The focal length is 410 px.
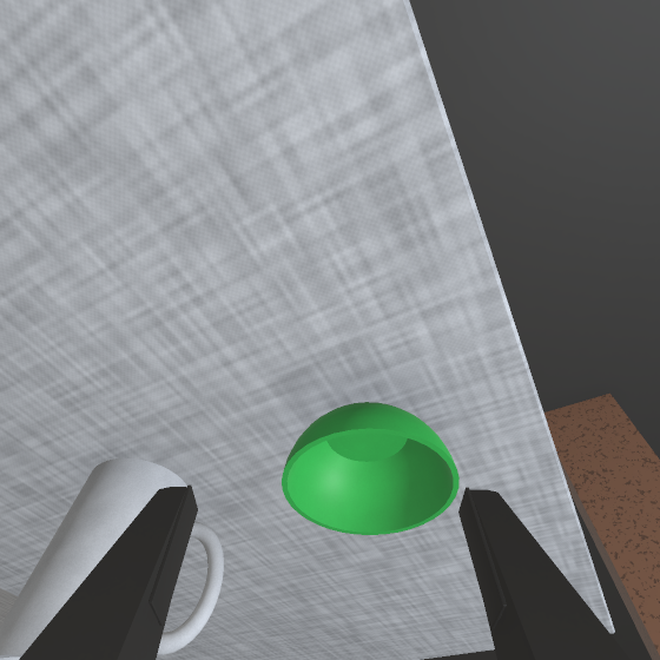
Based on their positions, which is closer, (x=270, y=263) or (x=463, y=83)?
(x=270, y=263)

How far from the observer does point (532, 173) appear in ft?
3.303

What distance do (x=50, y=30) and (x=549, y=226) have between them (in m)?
1.170

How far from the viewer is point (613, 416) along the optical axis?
52.73 inches

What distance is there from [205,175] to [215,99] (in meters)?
0.028

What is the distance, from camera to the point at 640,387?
1389mm

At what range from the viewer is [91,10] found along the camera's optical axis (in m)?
0.137

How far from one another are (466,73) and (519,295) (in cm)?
60.7

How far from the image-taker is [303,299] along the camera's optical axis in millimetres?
199

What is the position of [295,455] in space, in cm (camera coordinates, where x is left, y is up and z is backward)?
(1.7, -6.2, -20.5)

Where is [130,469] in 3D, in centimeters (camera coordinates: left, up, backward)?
(13.0, -9.1, -26.8)

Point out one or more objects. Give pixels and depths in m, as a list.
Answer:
- mug (90, 541): 0.229 m
- bowl (369, 470): 0.261 m

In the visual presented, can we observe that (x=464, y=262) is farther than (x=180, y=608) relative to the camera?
No

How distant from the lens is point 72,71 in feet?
0.483

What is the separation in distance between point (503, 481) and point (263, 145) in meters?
0.252

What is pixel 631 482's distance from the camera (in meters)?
1.173

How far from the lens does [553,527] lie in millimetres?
305

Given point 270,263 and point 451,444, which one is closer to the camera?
point 270,263
